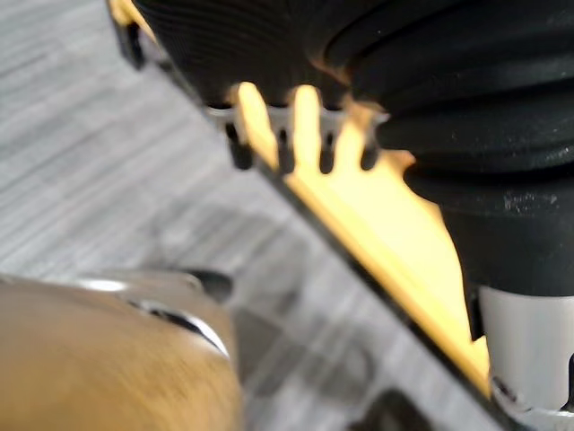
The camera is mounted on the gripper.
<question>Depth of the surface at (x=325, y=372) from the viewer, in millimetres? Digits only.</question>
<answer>527</answer>
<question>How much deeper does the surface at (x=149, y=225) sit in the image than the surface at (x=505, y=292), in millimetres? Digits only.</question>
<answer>427</answer>
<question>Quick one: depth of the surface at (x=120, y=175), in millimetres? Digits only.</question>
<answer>500</answer>
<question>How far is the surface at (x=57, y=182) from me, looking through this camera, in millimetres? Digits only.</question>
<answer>468</answer>
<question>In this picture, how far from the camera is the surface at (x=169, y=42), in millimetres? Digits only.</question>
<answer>72</answer>
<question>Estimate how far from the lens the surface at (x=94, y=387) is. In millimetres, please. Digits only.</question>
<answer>98</answer>
